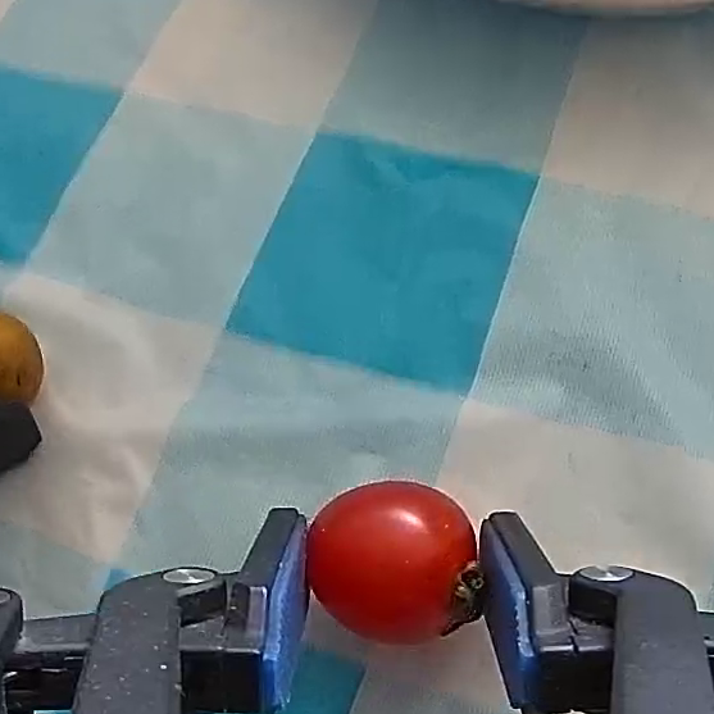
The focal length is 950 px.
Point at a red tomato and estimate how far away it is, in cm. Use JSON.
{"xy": [394, 572], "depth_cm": 13.3}
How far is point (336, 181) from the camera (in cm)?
21.8
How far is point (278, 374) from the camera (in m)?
0.196
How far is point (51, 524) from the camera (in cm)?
18.6
